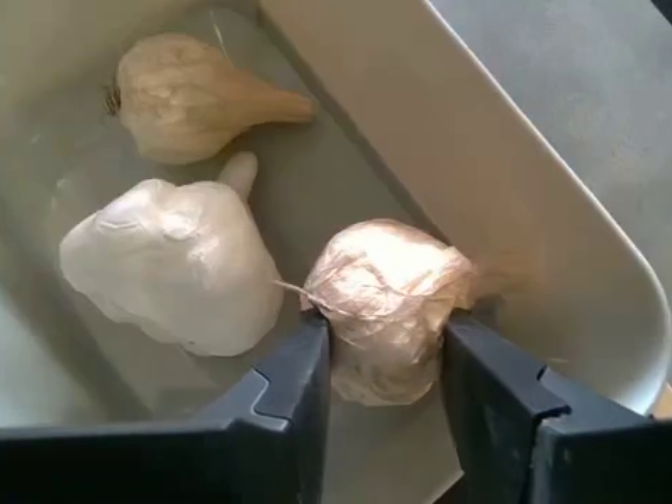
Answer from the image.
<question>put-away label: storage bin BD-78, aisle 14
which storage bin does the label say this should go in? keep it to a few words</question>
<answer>storage bin BD-78</answer>
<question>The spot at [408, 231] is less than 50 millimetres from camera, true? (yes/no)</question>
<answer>No</answer>
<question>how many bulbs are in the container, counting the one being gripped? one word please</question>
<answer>three</answer>
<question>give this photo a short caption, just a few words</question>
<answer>gripper grabbing garlic from a bin</answer>
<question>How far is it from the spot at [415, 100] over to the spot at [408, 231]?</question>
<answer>Roughly 41 millimetres in a straight line.</answer>
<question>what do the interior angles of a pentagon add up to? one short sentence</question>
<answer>the interior angles of a pentagon add up to 540 degrees.</answer>
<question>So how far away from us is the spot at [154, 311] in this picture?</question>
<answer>It's 128 millimetres away.</answer>
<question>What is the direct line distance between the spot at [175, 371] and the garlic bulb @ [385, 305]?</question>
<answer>I'd say 96 millimetres.</answer>
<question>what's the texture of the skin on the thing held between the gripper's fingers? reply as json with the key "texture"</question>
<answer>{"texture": "papery and wrinkled"}</answer>
